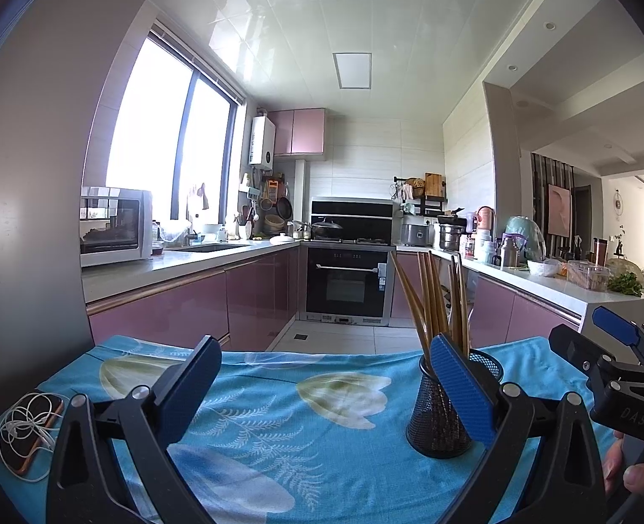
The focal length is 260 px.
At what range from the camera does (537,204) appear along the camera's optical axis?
7.181 ft

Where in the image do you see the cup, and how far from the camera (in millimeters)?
[438, 417], 214 millimeters

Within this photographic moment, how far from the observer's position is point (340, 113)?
2625 mm

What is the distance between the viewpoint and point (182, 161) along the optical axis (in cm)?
160.5

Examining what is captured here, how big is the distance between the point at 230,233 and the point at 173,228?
93.6cm

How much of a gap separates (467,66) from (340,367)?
86.84 inches

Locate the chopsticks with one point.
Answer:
(433, 302)

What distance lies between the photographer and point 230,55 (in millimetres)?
1483

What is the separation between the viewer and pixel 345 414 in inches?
11.32

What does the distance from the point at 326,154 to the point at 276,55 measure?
1380 millimetres

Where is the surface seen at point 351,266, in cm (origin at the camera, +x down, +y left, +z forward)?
(3.9, -27.4, 240.4)

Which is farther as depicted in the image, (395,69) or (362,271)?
(362,271)

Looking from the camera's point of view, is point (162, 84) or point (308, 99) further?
point (308, 99)

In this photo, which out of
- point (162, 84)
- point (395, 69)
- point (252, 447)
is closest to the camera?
point (252, 447)

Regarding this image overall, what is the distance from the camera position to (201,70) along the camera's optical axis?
1.44m

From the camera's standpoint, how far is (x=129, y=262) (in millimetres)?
769

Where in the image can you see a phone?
(35, 441)

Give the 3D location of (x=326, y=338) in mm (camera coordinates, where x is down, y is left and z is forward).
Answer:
(656, -35, 2159)

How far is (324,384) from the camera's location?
35.4 centimetres

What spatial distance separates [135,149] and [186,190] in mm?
630
